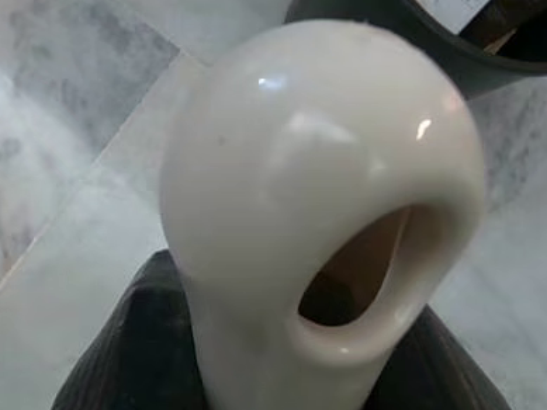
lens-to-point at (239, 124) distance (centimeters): 6.7
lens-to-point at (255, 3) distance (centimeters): 69.5
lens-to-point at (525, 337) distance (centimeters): 75.0
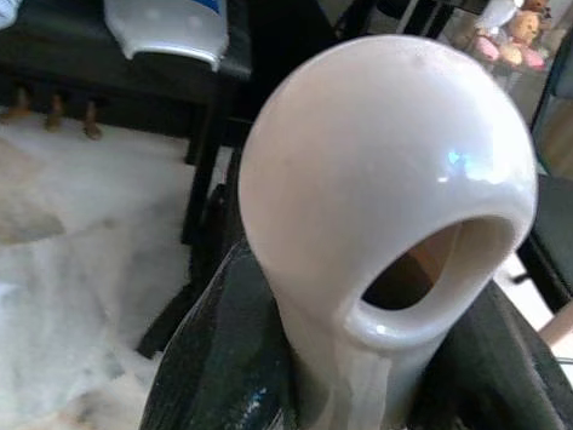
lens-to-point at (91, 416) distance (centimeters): 79.3
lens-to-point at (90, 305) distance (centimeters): 90.4
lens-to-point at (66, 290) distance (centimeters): 90.9
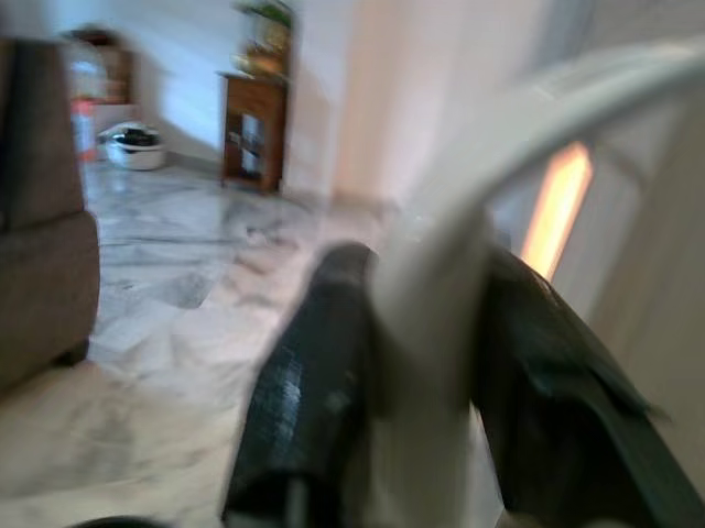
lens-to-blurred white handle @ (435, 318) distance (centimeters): 6.9
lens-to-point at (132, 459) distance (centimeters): 96.2
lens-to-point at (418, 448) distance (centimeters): 8.1
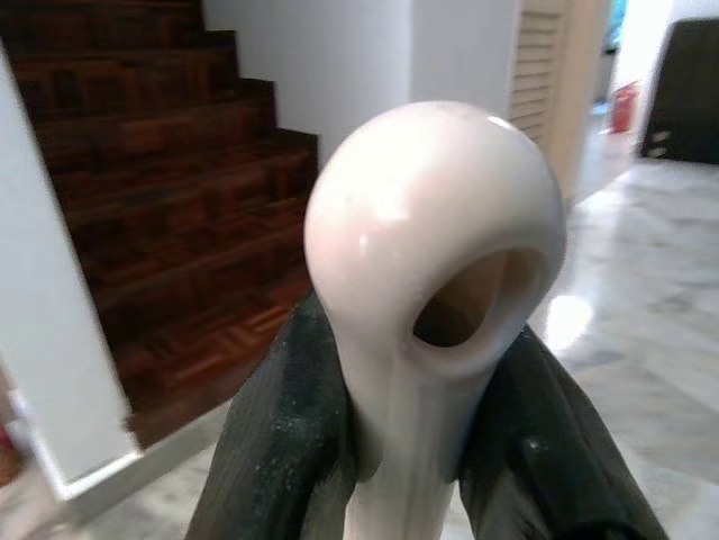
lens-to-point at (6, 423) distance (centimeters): 95.5
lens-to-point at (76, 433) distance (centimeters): 81.5
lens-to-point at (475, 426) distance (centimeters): 7.0
